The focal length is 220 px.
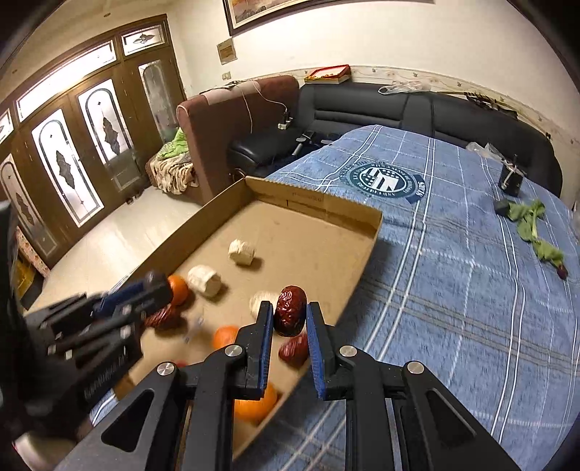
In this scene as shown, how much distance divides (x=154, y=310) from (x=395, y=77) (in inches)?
64.66

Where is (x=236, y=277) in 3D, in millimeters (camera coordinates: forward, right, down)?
(229, -53, 29)

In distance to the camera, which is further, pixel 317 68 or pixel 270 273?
pixel 317 68

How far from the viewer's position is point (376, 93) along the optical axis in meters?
0.986

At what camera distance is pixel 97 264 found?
5.318 ft

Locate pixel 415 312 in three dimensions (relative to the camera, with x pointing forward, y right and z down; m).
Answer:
(0.177, 0.121, 0.058)

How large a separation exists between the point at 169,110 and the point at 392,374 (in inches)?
140.21

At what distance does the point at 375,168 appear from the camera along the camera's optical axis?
1.221 ft

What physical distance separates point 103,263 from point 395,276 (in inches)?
92.38

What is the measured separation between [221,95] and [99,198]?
2.315 metres

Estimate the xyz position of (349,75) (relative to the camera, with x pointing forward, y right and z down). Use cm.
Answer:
(116.0, 44.0, -122.5)

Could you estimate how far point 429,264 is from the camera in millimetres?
211

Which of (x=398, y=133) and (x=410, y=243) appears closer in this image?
(x=410, y=243)

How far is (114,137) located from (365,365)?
3.342 m

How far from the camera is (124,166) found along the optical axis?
90.30 inches

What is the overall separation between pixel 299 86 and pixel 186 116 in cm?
98.4

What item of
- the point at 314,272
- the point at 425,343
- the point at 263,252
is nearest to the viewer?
the point at 425,343

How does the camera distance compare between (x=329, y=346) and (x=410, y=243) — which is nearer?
(x=329, y=346)

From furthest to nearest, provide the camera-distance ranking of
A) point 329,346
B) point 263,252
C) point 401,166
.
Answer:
1. point 401,166
2. point 263,252
3. point 329,346

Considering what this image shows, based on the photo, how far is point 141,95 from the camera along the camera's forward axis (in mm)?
1964

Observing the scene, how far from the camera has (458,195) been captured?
28.7cm

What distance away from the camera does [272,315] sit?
0.111 metres

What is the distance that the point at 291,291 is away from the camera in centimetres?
12.3
